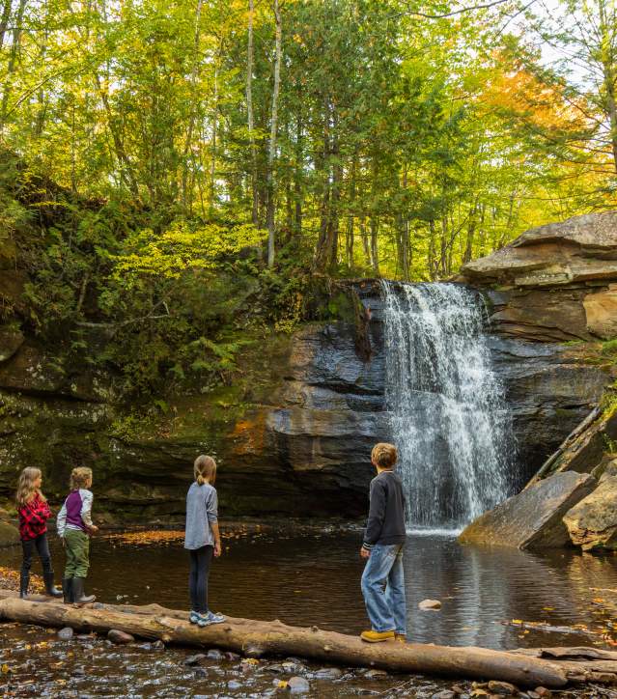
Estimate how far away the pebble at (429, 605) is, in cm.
792.6
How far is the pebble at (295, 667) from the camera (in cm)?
545.3
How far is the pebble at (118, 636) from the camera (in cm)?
621.5
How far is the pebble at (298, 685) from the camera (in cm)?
500.4
